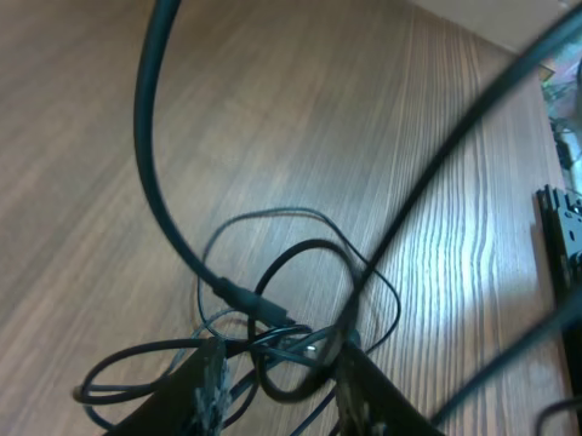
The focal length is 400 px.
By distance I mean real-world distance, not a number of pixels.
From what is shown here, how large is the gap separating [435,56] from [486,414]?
0.572 metres

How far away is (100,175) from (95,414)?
205 millimetres

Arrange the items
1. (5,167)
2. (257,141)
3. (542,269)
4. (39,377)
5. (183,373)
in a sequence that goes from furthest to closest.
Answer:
(542,269), (257,141), (5,167), (39,377), (183,373)

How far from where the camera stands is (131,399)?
276 mm

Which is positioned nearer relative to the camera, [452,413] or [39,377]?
[39,377]

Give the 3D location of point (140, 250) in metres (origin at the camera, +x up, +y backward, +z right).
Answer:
(-0.028, -0.336, -0.129)

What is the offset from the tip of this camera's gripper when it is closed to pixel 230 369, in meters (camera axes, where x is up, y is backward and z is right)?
(-0.086, -0.213, -0.045)

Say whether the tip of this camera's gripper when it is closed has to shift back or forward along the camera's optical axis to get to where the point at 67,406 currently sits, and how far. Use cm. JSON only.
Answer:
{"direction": "forward", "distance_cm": 16.7}

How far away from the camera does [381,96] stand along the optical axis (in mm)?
569

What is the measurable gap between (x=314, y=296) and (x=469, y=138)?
37.7 cm

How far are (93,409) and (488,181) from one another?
1.723 ft

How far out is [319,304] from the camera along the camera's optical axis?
36.2 centimetres

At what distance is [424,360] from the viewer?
14.35 inches

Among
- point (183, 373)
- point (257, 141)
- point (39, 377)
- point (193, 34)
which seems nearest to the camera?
point (183, 373)

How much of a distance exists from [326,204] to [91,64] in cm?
30.2

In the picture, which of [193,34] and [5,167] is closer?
[5,167]

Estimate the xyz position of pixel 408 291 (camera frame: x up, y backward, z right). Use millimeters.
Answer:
(-75, -401, 119)

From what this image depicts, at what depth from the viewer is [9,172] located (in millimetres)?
336

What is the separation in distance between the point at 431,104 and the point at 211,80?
33.2cm

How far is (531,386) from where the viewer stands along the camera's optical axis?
386mm

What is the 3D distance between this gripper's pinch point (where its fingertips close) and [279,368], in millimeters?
240

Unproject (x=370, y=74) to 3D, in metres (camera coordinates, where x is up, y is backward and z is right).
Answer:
(0.216, -0.591, 0.119)

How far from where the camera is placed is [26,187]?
0.334 m

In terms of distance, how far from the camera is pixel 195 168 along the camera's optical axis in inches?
15.72

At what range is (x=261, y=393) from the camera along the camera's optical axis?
30.5 cm

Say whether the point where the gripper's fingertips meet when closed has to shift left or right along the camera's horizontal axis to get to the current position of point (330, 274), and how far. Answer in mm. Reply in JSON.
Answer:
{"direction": "right", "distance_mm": 40}

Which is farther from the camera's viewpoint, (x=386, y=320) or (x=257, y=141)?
(x=257, y=141)
